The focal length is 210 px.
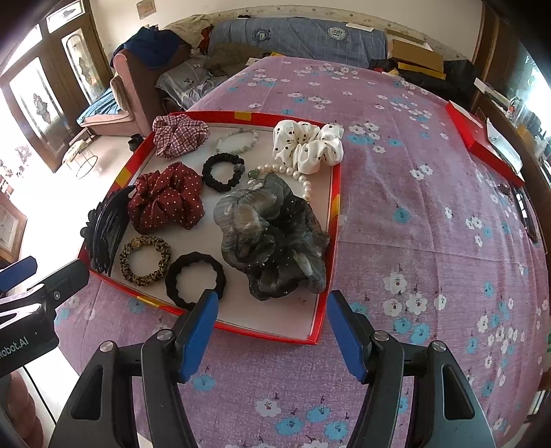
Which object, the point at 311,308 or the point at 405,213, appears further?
the point at 405,213

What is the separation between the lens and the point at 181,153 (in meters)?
0.24

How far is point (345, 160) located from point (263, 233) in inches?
7.09

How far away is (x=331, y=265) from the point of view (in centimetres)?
16.4

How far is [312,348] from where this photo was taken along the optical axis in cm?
16.2

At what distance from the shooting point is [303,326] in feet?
0.55

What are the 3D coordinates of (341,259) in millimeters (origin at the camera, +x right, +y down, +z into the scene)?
(67, 21, 198)

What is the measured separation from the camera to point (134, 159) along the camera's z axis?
0.771ft

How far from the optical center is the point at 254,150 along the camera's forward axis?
0.850 ft

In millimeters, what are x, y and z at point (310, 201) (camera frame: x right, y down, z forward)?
(41, -40, 223)

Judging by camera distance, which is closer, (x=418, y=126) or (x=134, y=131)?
(x=418, y=126)

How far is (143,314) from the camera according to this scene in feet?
0.56

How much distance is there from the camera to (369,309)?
17.4cm

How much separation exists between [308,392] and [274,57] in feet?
2.58

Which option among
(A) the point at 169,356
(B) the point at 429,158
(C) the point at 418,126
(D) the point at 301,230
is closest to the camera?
(A) the point at 169,356

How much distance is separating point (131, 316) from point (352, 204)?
0.27m

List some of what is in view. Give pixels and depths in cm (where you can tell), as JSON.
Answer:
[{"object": "sheer grey-black gauze scrunchie", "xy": [272, 238], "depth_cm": 15.7}, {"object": "pale beaded bracelet", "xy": [238, 140]}, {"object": "leopard-print fabric ring", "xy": [145, 257]}, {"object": "smaller black band", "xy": [222, 172]}, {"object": "plain black ruffled band", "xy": [195, 279]}, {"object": "red-and-white checked scrunchie", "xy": [179, 134], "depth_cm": 23.5}]

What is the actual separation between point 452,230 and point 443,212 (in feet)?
0.09
